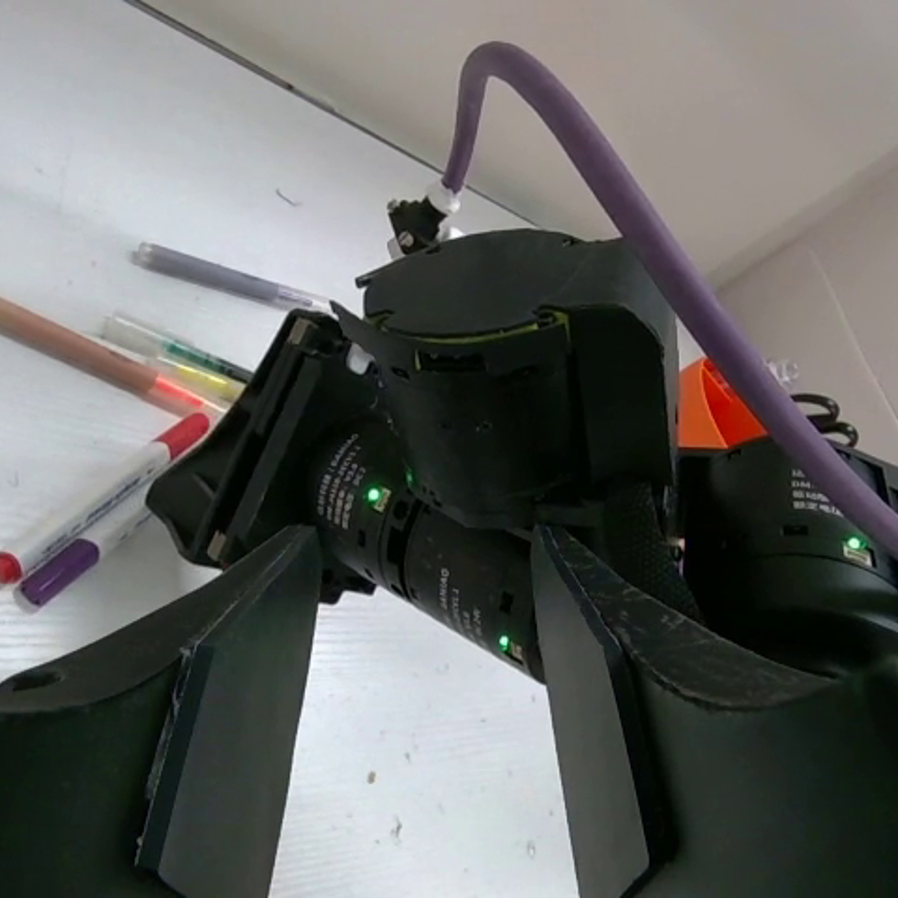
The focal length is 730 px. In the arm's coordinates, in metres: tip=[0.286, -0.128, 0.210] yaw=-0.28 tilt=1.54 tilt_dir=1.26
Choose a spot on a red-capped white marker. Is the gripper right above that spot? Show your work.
Red-capped white marker: at (21, 556)
Spot straight below the gripper: (95, 750)
Offset right in the picture ≈ -0.049 m
Offset up in the picture ≈ 0.063 m
Picture right, in the arm's axes = (cos(yaw), sin(yaw)) = (cos(-0.28), sin(-0.28)) = (0.961, -0.276)
Picture up, in the arm's axes = (-sin(yaw), cos(yaw)) = (0.276, 0.961)
Move = offset right * picture right + offset up * picture up = -0.049 * (0.961, -0.276) + 0.063 * (0.276, 0.961) = (-0.030, 0.074) m
New position = tip + move = (0.286, -0.128) + (-0.030, 0.074) = (0.256, -0.054) m
Length of the move = sqrt((-0.030)^2 + 0.074^2) = 0.080 m
Lined up (within 0.02 m)? 0.080 >= 0.02, so no
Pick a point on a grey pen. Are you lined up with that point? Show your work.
Grey pen: at (161, 260)
Spot straight below the gripper: (95, 750)
Offset right in the picture ≈ -0.038 m (measured in the arm's xy plane; from this camera angle, the point appears right of the landing spot)
Offset up in the picture ≈ 0.247 m
Picture right, in the arm's axes = (cos(yaw), sin(yaw)) = (cos(-0.28), sin(-0.28)) = (0.961, -0.276)
Picture up, in the arm's axes = (-sin(yaw), cos(yaw)) = (0.276, 0.961)
Move = offset right * picture right + offset up * picture up = -0.038 * (0.961, -0.276) + 0.247 * (0.276, 0.961) = (0.032, 0.248) m
New position = tip + move = (0.286, -0.128) + (0.032, 0.248) = (0.318, 0.120) m
Length of the move = sqrt(0.032^2 + 0.248^2) = 0.250 m
Lined up (within 0.02 m)? 0.250 >= 0.02, so no
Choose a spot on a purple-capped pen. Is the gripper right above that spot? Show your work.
Purple-capped pen: at (86, 550)
Spot straight below the gripper: (95, 750)
Offset right in the picture ≈ -0.026 m
Offset up in the picture ≈ 0.074 m
Picture right, in the arm's axes = (cos(yaw), sin(yaw)) = (cos(-0.28), sin(-0.28)) = (0.961, -0.276)
Picture up, in the arm's axes = (-sin(yaw), cos(yaw)) = (0.276, 0.961)
Move = offset right * picture right + offset up * picture up = -0.026 * (0.961, -0.276) + 0.074 * (0.276, 0.961) = (-0.005, 0.078) m
New position = tip + move = (0.286, -0.128) + (-0.005, 0.078) = (0.281, -0.050) m
Length of the move = sqrt((-0.005)^2 + 0.078^2) = 0.078 m
Lined up (within 0.02 m)? 0.078 >= 0.02, so no
